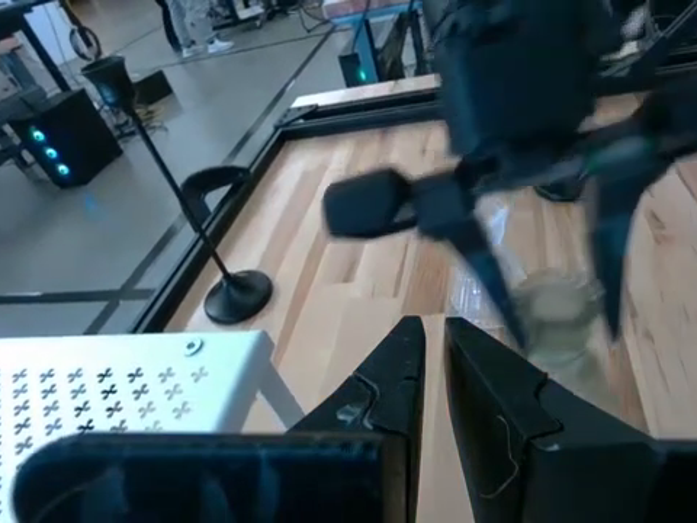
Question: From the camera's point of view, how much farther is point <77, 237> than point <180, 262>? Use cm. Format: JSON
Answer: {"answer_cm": 229.8}

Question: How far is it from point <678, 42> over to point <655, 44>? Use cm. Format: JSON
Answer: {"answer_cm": 2.6}

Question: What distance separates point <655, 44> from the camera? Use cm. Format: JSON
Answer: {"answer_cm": 55.2}

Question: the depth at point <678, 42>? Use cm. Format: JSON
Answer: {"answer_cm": 54.1}

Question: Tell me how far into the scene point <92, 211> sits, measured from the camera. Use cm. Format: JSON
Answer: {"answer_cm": 307.8}

